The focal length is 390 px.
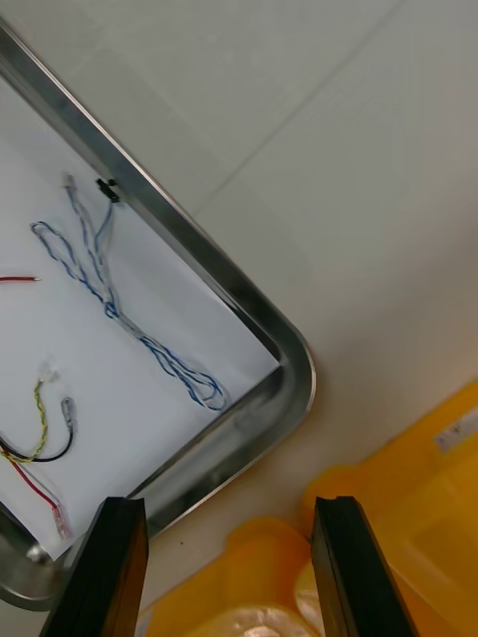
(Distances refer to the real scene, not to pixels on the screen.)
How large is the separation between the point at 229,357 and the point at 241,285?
0.05 meters

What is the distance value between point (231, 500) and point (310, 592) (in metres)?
0.08

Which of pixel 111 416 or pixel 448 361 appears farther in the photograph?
pixel 111 416

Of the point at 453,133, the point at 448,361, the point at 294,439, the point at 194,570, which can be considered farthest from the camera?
the point at 194,570

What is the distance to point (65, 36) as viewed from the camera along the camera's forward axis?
7.75 inches

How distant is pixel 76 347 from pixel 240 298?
0.364 ft

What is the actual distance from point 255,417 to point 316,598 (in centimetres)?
8.4

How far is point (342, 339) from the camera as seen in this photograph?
0.21 m

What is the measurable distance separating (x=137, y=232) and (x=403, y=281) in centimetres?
14.2

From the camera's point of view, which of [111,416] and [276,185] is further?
[111,416]

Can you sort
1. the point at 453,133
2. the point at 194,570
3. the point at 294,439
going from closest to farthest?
1. the point at 453,133
2. the point at 294,439
3. the point at 194,570

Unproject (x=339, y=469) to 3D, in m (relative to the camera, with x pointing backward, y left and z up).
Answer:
(-0.229, -0.063, -0.088)

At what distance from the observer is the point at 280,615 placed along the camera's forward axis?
17.7 cm

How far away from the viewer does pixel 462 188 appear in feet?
0.62

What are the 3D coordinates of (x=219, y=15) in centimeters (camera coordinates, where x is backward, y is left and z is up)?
(-18.6, 0.5, 14.5)

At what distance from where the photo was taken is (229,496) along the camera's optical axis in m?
0.24

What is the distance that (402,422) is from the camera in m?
0.22

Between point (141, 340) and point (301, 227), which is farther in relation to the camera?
point (141, 340)

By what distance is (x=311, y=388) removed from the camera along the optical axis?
19.0cm

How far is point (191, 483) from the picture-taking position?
0.685 ft

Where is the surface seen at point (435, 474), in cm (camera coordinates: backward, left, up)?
(-15.6, -8.2, -6.3)

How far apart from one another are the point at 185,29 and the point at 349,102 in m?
0.09

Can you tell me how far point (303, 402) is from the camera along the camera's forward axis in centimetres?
19.1
